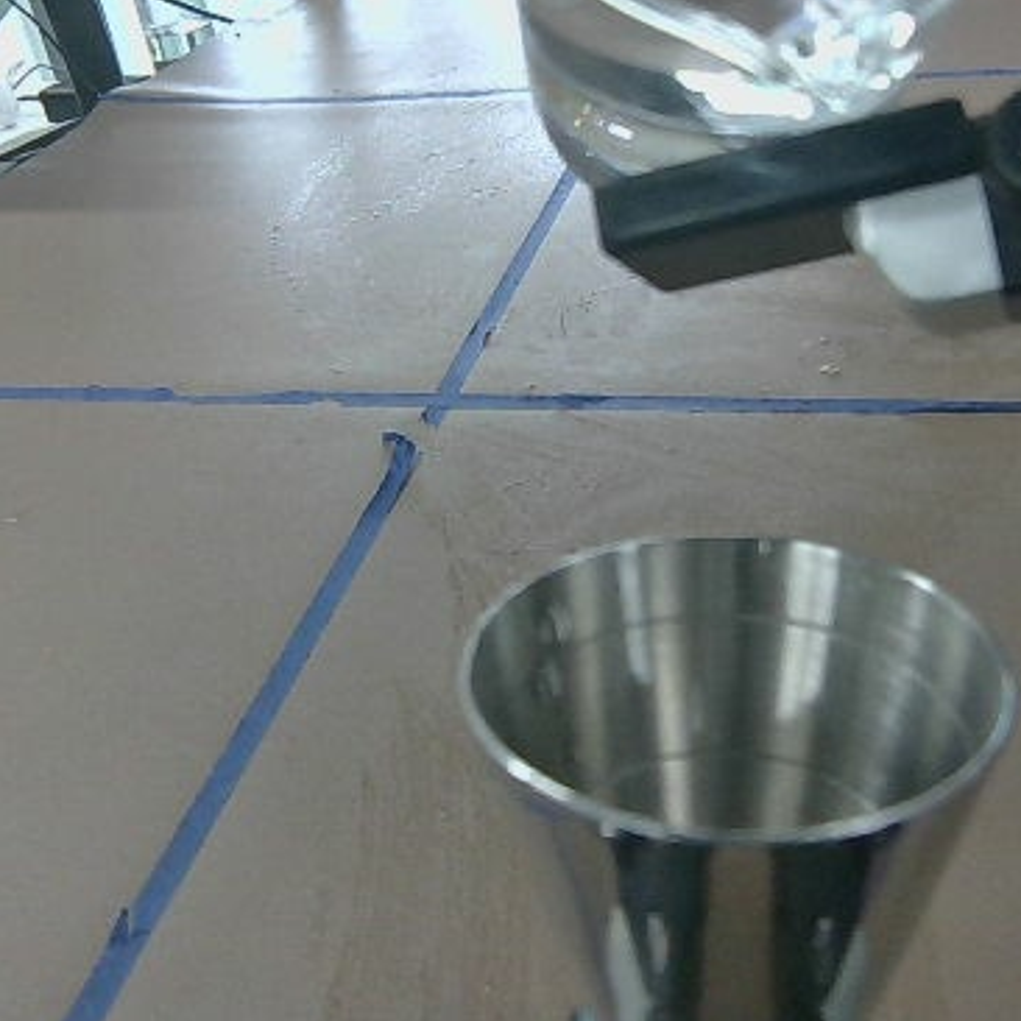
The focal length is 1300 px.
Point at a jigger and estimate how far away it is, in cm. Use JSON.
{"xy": [746, 735], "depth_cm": 20.7}
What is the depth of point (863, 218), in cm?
13.0
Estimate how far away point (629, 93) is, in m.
0.14
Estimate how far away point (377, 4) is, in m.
1.16
